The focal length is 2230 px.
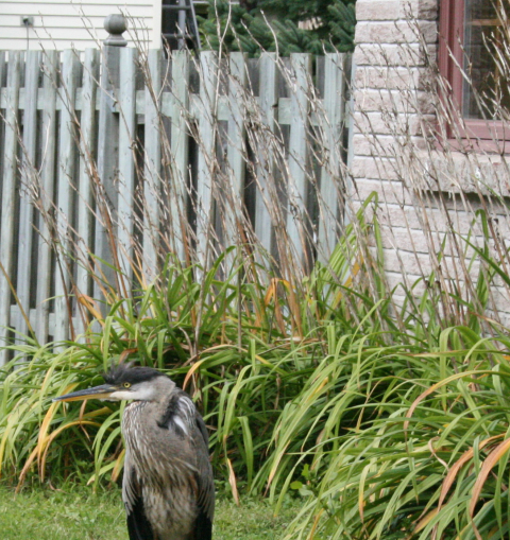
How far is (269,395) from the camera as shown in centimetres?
1085

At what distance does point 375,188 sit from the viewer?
1246cm

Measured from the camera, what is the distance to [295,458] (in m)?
10.4

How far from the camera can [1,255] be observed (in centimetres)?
1576

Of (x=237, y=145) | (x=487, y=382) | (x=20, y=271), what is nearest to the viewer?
(x=487, y=382)

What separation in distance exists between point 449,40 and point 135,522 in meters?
5.16

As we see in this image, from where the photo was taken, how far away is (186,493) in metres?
7.53

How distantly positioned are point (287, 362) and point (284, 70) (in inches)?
56.6

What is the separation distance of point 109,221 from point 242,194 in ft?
2.51

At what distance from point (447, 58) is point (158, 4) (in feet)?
66.2

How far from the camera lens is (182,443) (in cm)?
742

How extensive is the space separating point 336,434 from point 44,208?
122 inches

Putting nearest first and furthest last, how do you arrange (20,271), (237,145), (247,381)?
(247,381), (237,145), (20,271)

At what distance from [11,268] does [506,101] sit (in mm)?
4832

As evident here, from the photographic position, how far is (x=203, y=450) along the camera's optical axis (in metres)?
7.68

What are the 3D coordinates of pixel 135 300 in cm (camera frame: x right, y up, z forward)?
(-72, -18, 1334)

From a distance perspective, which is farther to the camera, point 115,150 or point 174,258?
point 115,150

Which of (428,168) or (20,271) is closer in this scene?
(428,168)

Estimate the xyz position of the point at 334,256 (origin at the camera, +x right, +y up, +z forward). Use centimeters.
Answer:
(41, 7, 1162)

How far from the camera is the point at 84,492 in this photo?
10843 millimetres

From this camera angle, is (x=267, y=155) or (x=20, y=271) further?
(x=20, y=271)

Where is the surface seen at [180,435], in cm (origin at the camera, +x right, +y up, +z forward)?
(-25, -55, 744)

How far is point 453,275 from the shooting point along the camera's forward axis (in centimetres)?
1173
